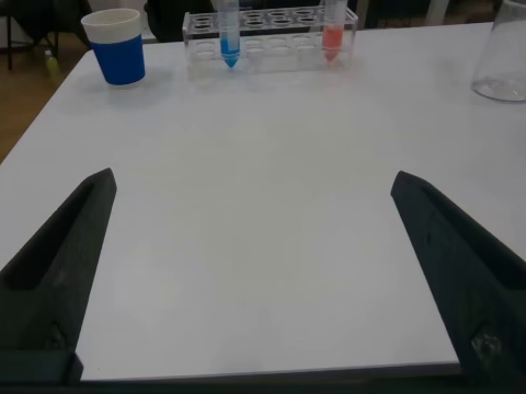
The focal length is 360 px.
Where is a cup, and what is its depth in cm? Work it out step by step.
Position in the image: (112, 25)
Edges: (94, 50), (142, 45)
Span in the image = sqrt((142 - 94)**2 + (50 - 45)**2) = 48 px
Actual span ~ 6.3 cm
Depth = focal length * actual span / span in the image = 360 * 6.3 / 48 = 47.2 cm
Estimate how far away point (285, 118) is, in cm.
42.5
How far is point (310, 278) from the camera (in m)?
0.259
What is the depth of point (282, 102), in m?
0.452
